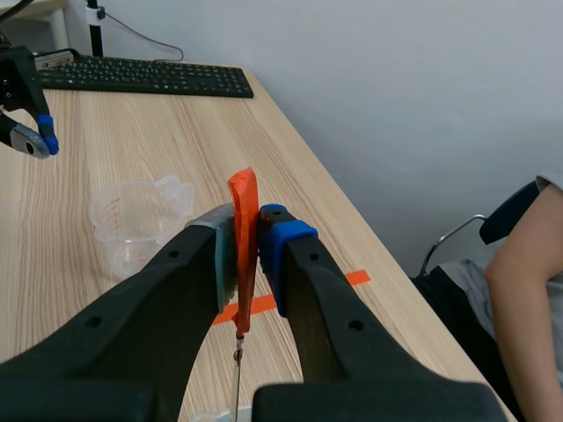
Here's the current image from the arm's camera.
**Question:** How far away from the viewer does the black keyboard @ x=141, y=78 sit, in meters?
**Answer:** Around 0.697 meters.

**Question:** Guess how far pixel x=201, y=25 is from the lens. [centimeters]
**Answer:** 86.1 centimeters.

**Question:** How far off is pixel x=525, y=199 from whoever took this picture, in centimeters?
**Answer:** The camera is 75.8 centimeters from pixel x=525, y=199.

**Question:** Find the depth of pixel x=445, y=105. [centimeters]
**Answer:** That's 79.9 centimeters.

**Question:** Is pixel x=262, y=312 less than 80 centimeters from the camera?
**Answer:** Yep

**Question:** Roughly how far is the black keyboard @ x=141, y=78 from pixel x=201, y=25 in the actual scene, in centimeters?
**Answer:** I'd say 26.8 centimeters.

